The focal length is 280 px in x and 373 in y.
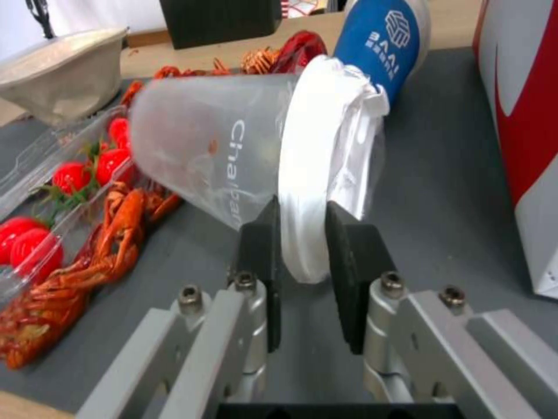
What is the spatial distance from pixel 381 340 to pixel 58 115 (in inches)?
18.87

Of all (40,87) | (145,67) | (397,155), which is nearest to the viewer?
(397,155)

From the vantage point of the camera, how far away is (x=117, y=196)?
0.215 meters

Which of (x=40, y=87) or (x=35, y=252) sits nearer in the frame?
(x=35, y=252)

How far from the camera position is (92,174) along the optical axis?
260 millimetres

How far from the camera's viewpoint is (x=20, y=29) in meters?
0.829

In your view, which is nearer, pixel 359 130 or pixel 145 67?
pixel 359 130

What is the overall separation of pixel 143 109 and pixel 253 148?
9.6cm

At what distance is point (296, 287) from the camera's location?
17.4 centimetres

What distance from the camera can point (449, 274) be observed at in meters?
0.160

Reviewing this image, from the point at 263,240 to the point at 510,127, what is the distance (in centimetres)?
17.7

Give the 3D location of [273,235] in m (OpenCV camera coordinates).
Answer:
(-0.002, 0.007, 0.101)

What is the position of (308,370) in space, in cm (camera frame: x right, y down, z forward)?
(1.4, 6.1, 14.1)

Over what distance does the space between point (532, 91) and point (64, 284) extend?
286mm

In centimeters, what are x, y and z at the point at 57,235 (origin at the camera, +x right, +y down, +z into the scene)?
(-15.6, 1.3, 19.5)

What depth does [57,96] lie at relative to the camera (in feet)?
1.227

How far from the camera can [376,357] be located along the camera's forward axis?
0.086 m

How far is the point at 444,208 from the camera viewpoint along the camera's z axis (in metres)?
0.193

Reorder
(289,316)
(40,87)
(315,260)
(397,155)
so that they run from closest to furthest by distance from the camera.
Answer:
(315,260)
(289,316)
(397,155)
(40,87)

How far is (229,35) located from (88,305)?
0.512m

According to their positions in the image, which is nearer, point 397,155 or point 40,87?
point 397,155

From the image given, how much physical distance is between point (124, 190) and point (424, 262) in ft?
0.721

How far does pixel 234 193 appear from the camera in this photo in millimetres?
143
